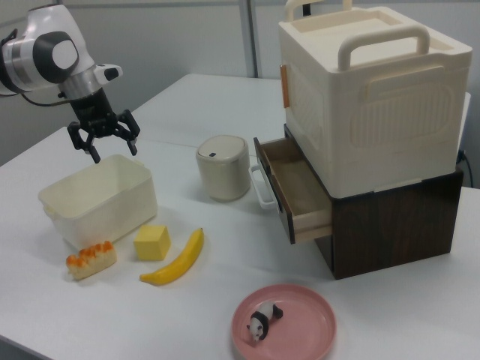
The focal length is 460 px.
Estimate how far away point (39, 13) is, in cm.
83.8
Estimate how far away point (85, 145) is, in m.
1.031
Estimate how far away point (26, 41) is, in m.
0.804
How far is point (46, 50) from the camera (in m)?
0.801
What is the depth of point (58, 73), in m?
0.823
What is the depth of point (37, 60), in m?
0.793
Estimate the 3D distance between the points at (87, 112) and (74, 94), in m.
0.048
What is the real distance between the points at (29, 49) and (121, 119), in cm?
25.0
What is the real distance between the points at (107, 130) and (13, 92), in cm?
20.5
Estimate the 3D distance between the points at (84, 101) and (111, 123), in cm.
7.6
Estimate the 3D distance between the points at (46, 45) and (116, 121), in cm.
23.4
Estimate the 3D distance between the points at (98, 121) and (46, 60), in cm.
21.3
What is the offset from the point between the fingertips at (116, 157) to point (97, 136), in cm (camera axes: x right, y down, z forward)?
-3.1, -4.3, -4.2
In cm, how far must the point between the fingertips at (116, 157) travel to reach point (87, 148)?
6.8
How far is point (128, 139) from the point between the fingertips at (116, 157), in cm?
6.9
